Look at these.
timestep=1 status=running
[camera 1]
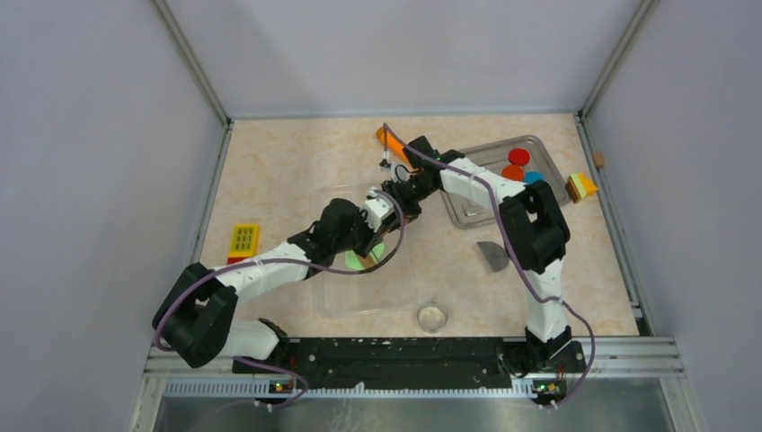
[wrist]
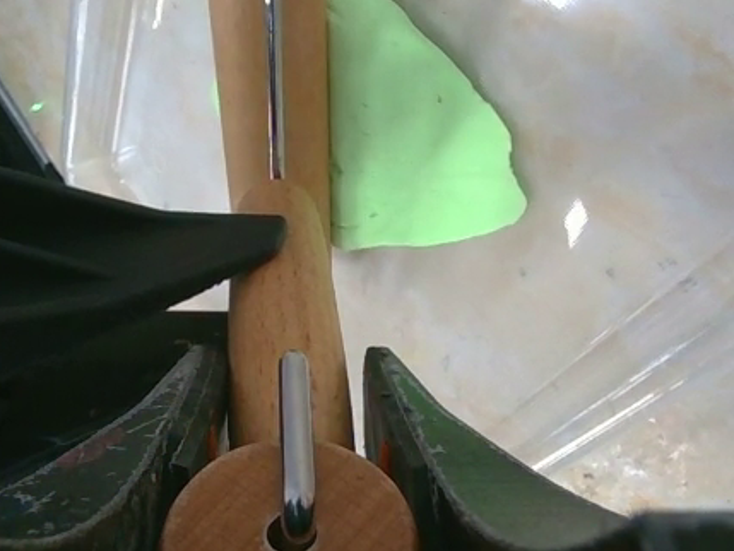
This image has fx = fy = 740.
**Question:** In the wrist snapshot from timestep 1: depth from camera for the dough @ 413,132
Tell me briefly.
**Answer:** The depth is 20.6cm.

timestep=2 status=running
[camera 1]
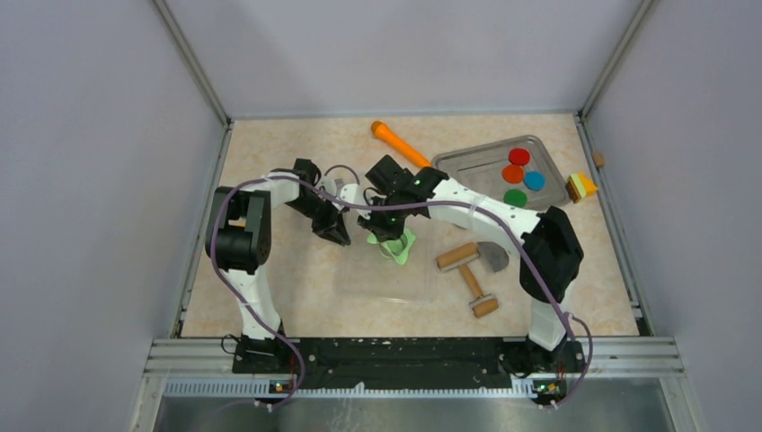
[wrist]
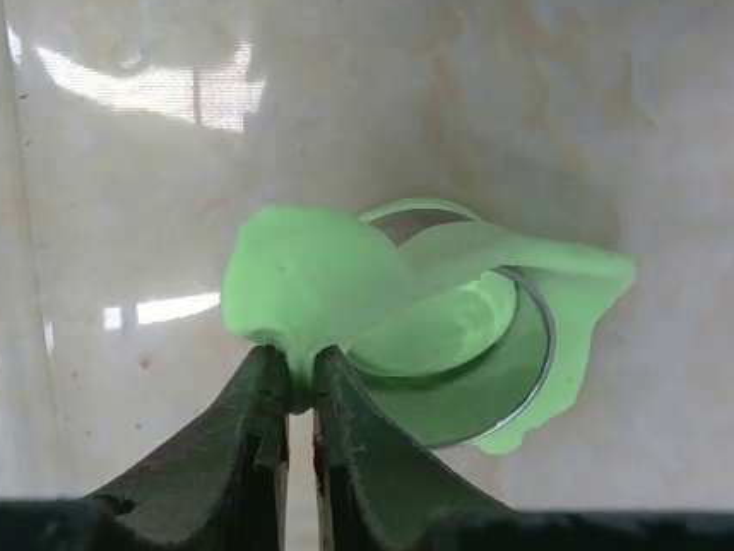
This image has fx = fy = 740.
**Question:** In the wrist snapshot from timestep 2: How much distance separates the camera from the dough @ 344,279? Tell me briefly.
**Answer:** About 14.3cm from the camera.

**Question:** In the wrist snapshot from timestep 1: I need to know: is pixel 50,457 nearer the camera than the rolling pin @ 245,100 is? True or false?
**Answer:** True.

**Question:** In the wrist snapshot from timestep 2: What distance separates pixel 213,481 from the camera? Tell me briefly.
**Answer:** Depth: 8.1cm.

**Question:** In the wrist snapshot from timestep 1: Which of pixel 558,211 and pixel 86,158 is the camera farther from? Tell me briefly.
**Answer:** Pixel 86,158 sits farther back.

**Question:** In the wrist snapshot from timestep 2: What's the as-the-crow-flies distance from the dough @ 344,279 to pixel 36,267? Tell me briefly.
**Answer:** Best guess: 15.2cm.

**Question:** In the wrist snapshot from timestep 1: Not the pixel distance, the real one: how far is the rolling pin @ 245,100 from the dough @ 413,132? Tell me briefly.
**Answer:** Roughly 4.9cm.

